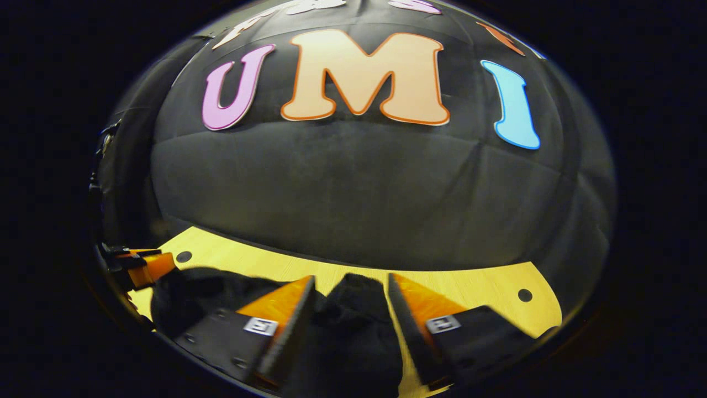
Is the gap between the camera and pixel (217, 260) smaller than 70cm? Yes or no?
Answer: Yes
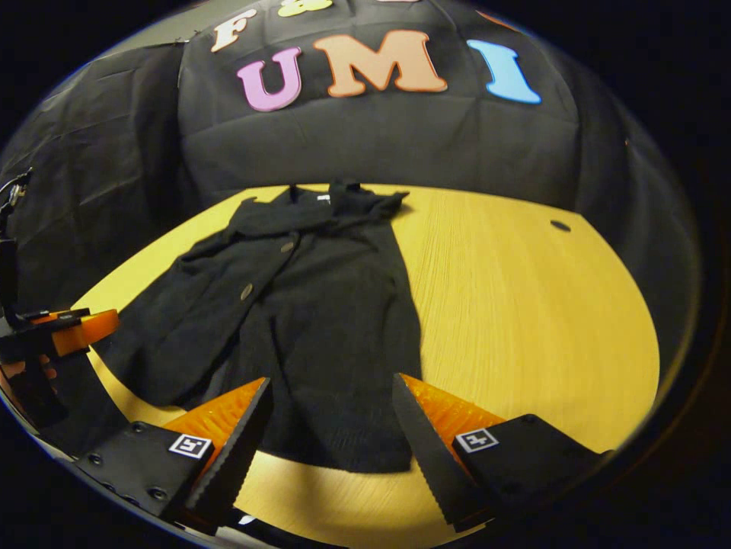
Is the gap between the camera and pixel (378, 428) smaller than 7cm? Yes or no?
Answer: No
